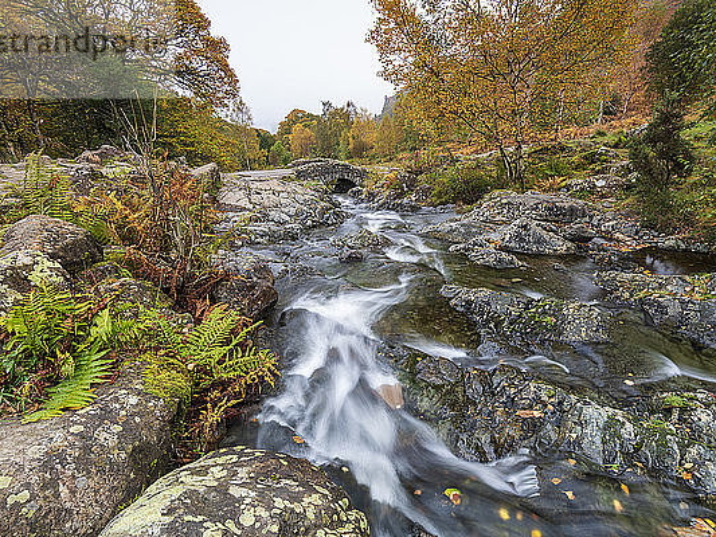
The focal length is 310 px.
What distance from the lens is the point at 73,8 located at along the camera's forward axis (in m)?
13.6

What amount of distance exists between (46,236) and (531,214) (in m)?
11.9

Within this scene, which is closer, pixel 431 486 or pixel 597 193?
pixel 431 486

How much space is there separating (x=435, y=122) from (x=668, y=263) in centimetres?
1085

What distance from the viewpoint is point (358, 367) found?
4683 mm

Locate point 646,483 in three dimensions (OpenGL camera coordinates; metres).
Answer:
(2.59, -1.93, -2.64)

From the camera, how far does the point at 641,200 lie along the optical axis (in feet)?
27.9

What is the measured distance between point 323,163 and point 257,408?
2031 centimetres

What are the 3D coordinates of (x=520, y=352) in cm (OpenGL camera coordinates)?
(232, -119, -428)

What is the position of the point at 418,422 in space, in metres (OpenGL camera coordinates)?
(0.73, -1.81, -3.64)

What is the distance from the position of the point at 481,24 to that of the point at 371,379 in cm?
1365

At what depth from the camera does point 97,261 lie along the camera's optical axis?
4311 millimetres

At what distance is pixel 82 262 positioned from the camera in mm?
4007

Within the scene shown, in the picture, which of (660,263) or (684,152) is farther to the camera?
(684,152)

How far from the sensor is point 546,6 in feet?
35.9

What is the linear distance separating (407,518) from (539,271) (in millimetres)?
5841

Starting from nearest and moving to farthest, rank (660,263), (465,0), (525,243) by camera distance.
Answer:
1. (660,263)
2. (525,243)
3. (465,0)

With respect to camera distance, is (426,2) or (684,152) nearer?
(684,152)

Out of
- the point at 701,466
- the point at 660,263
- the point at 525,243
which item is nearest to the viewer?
the point at 701,466

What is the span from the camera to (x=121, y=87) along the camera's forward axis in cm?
1429

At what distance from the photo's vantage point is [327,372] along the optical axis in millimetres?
4657

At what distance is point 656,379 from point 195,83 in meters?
20.4

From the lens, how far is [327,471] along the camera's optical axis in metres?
3.29
